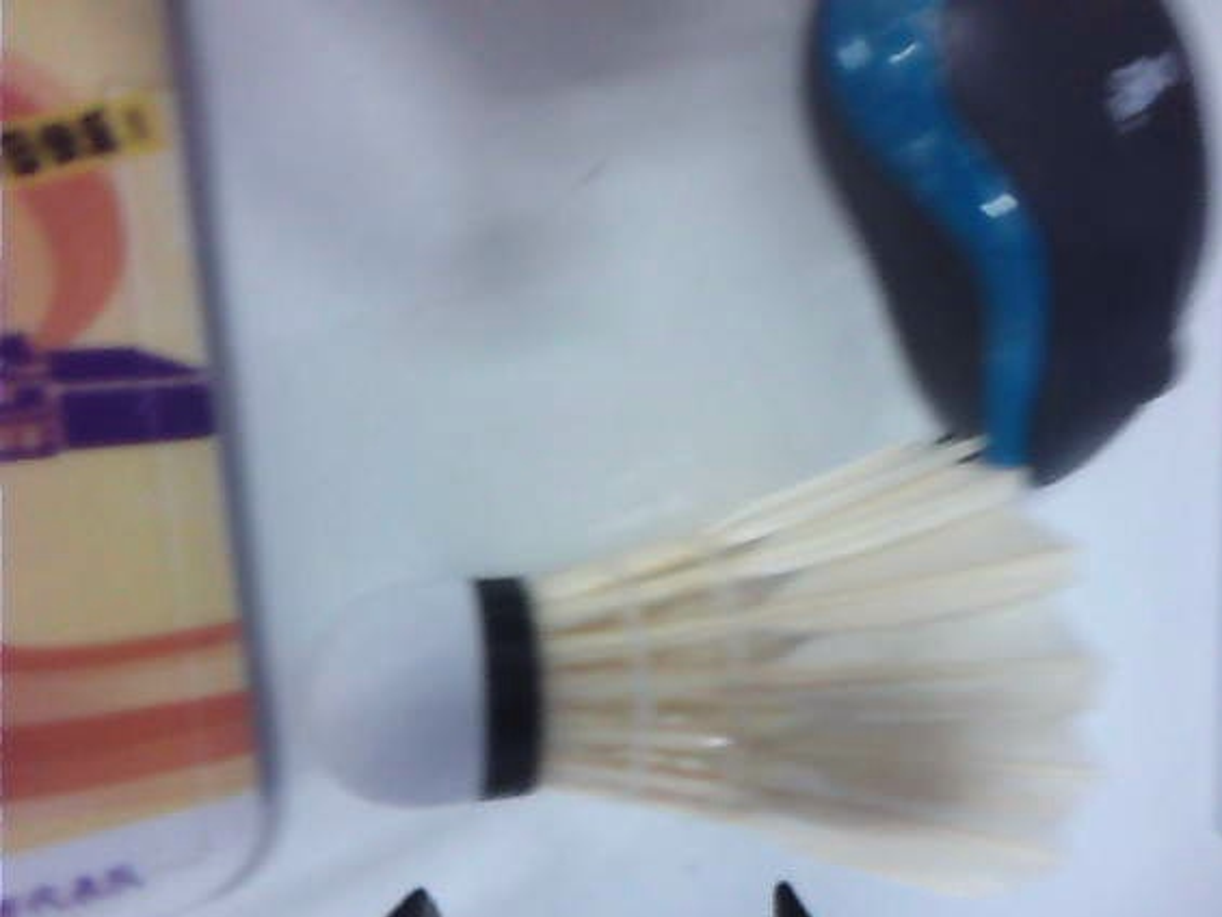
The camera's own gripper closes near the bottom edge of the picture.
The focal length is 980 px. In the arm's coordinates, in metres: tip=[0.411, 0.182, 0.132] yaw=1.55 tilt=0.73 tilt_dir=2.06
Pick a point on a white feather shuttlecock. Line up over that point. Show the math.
White feather shuttlecock: pixel (684, 658)
Where the gripper would land: (429, 729)
Error right in the picture ≈ 0.035 m
Error up in the picture ≈ 0.007 m
Picture right, in the arm's axes = (cos(yaw), sin(yaw)) = (cos(1.55), sin(1.55)) = (0.021, 1.000)
Picture up, in the arm's axes = (-sin(yaw), cos(yaw)) = (-1.000, 0.021)
Move = error right * picture right + error up * picture up = 0.035 * (0.021, 1.000) + 0.007 * (-1.000, 0.021) = (-0.006, 0.035) m
New position = tip + move = (0.411, 0.182) + (-0.006, 0.035) = (0.405, 0.217) m
Length of the move = sqrt((-0.006)^2 + 0.035^2) = 0.036 m
Lined up before the move (within 0.02 m)? 0.036 >= 0.02, so no
